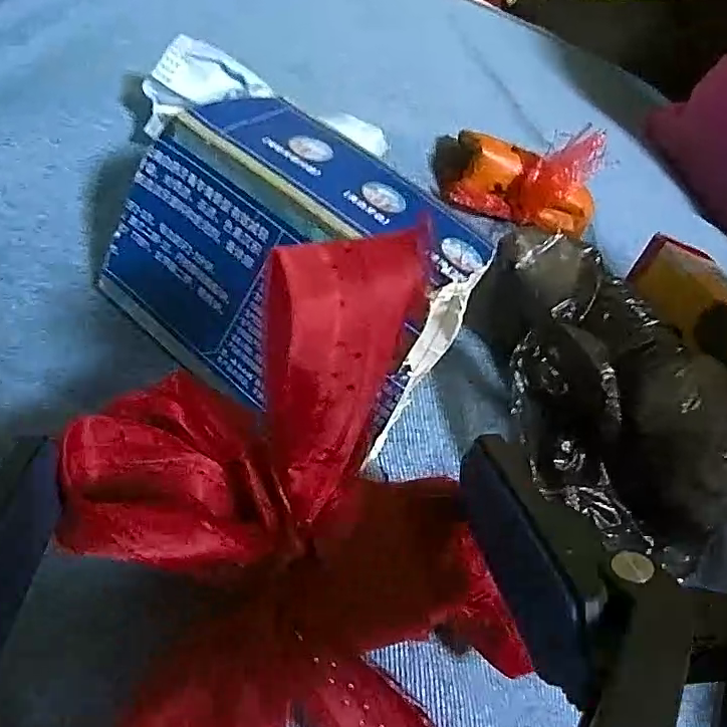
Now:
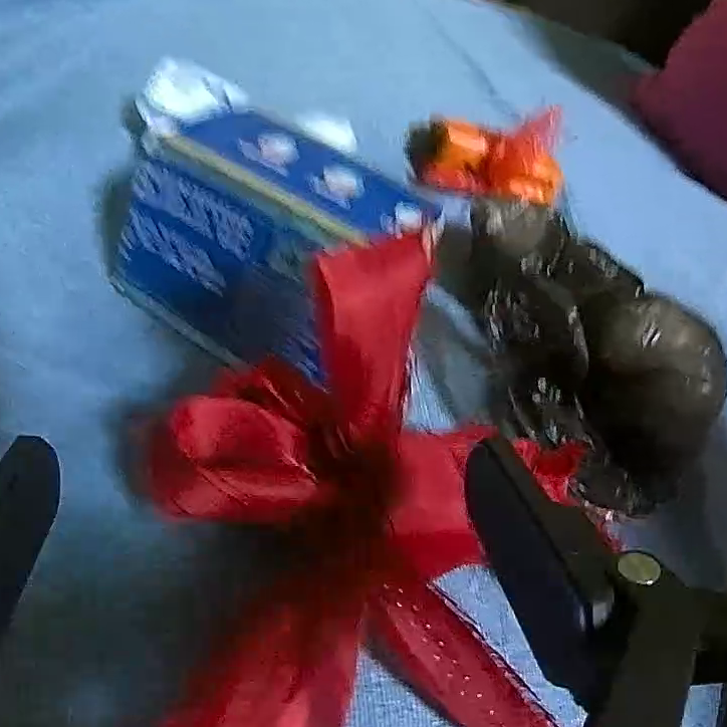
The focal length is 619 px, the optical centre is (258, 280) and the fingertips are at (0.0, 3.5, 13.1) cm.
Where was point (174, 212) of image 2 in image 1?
[180, 209]
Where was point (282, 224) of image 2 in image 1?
[301, 232]
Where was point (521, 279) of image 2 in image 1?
[552, 327]
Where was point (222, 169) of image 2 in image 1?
[245, 164]
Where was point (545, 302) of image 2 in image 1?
[576, 355]
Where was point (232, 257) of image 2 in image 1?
[238, 266]
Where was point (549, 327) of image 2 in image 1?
[579, 384]
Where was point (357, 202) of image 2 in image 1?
[395, 217]
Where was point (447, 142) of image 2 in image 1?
[479, 159]
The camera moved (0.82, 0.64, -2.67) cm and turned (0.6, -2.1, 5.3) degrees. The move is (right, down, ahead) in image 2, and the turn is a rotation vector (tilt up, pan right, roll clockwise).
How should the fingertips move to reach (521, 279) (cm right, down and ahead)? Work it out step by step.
Same point in image 1: (552, 327)
Lens distortion: too large to triangulate
Depth ≈ 19.3 cm
Right of the camera ≈ 8.8 cm
Down from the camera ≈ 0.0 cm
From the fingertips = (right, down, depth) − fingertips = (8.8, 0.0, 19.3) − (0.0, 3.5, 13.1) = (8.8, -3.5, 6.2) cm
Between the fingers? no
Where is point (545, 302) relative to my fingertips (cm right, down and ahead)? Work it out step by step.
Same point in image 1: (576, 355)
Lens distortion: too large to triangulate
Depth ≈ 18.2 cm
Right of the camera ≈ 9.2 cm
Down from the camera ≈ 0.7 cm
From the fingertips = (right, down, depth) − fingertips = (9.2, 0.7, 18.2) − (0.0, 3.5, 13.1) = (9.2, -2.8, 5.1) cm
Between the fingers? no
